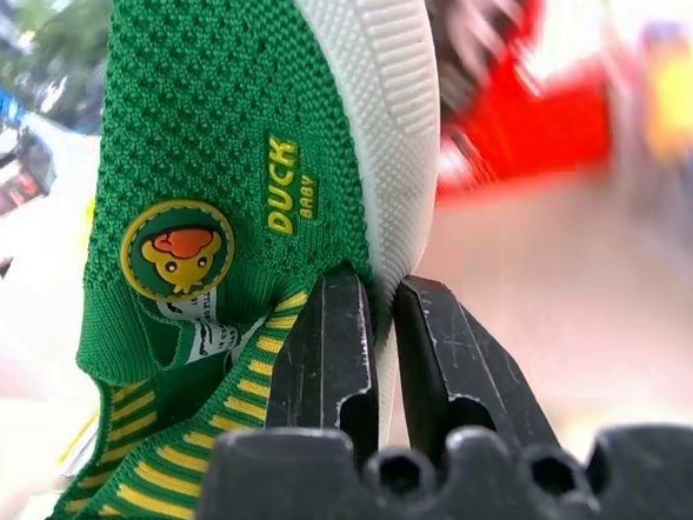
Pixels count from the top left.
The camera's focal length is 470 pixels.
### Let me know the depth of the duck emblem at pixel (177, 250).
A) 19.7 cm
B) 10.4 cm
B

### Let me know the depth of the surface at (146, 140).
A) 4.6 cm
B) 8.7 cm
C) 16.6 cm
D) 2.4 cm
B

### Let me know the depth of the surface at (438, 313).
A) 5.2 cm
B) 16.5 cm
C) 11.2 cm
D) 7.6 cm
D

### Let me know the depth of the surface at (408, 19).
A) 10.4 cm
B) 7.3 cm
B

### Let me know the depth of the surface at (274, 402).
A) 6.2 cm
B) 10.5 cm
A

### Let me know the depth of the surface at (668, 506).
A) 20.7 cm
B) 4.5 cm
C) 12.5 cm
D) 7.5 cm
B

